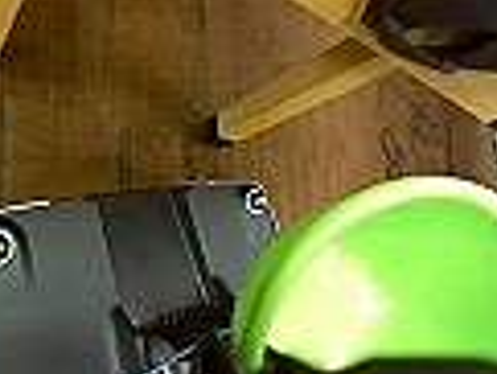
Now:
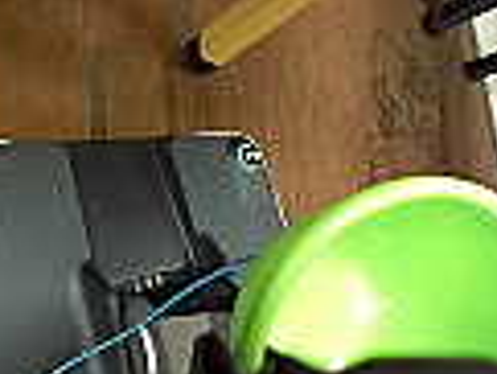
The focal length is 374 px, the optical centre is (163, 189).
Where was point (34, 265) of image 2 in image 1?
[73, 311]
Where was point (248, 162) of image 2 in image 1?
[256, 207]
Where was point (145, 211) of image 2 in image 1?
[164, 257]
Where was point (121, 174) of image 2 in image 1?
[142, 224]
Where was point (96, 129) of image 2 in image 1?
[116, 174]
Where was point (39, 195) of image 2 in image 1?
[75, 249]
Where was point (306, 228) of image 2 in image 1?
on the gripper
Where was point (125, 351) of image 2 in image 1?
out of view
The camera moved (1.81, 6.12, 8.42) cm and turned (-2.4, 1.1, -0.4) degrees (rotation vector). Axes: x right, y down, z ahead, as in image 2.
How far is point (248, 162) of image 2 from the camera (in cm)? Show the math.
Match in image 1: (256, 207)
Lens distortion: small
With the camera's turn undone = (256, 207) rotated by (2.4, -1.1, 0.4) degrees = (248, 192)
Shift in y = 192 - 162 = 30 px
Pixels from centre = 192 - 189 = 3 px
Depth = (focal length * move down - pixels from centre * move ahead) / shift = (374 * 6.12 - 3 * 8.42) / 30 = (2288.88 - 25.26) / 30 = 2263.62 / 30 = 75.5 cm
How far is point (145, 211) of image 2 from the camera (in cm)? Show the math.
Match in image 1: (164, 257)
Lens distortion: small
With the camera's turn undone = (164, 257) rotated by (2.4, -1.1, 0.4) degrees = (156, 241)
Shift in y = 241 - 211 = 30 px
Pixels from centre = 241 - 189 = 52 px
Depth = (focal length * move down - pixels from centre * move ahead) / shift = (374 * 6.12 - 52 * 8.42) / 30 = (2288.88 - 437.84) / 30 = 1851.04 / 30 = 61.7 cm
